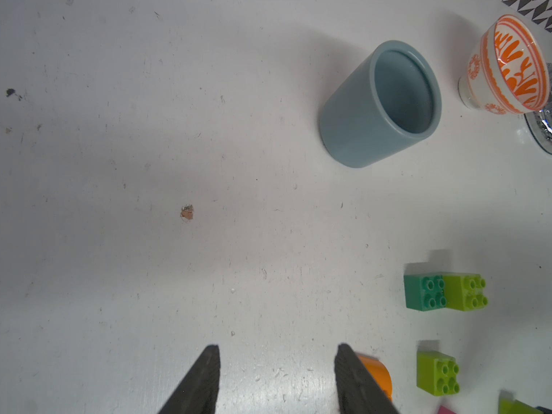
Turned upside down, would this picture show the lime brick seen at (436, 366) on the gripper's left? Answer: Yes.
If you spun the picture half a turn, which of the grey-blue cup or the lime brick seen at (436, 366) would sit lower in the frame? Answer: The grey-blue cup.
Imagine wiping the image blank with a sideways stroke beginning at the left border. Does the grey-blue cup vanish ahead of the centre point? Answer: No.
